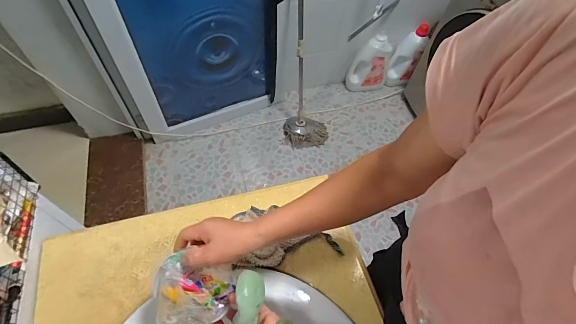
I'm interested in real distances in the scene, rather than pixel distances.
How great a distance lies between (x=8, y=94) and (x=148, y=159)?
599mm

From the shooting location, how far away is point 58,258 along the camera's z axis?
1.705ft

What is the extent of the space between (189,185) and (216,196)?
0.451 ft

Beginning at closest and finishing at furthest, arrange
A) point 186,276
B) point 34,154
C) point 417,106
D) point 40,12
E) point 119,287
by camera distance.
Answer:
point 186,276, point 119,287, point 40,12, point 34,154, point 417,106

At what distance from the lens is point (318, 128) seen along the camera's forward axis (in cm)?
165.8

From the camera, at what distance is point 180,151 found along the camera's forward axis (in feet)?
4.989

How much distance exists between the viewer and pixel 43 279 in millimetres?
498

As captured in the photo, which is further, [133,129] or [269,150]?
[269,150]

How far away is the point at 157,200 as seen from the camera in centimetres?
139.1

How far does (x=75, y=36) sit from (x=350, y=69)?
1.304m

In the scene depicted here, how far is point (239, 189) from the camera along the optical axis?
145.5cm

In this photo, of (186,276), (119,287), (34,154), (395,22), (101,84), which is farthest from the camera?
(395,22)

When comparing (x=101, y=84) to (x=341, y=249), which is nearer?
(x=341, y=249)

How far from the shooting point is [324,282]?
536 mm

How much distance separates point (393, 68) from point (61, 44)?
157.4 cm

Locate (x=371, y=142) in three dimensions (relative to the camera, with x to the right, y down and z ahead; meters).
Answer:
(0.435, -0.102, 1.659)

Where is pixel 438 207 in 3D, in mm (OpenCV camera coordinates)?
(120, 36, 254)

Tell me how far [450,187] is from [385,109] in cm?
164.7

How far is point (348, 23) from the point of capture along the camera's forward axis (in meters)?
1.575

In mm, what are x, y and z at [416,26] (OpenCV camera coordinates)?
(700, -739, 1730)

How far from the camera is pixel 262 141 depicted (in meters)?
1.626

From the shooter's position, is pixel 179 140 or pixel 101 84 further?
pixel 179 140

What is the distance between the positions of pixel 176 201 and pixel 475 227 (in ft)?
4.324
